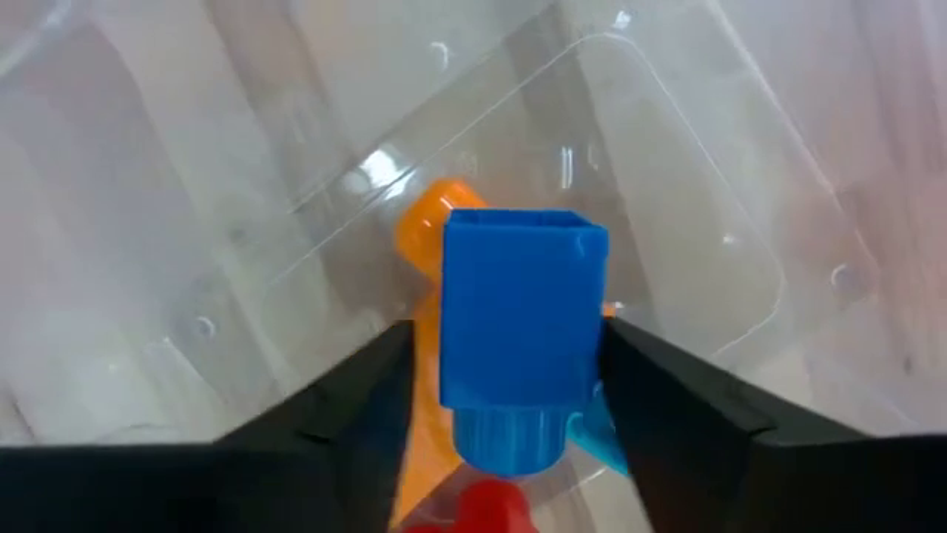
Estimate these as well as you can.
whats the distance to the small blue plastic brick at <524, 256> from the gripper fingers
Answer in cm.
roughly 2.7 cm
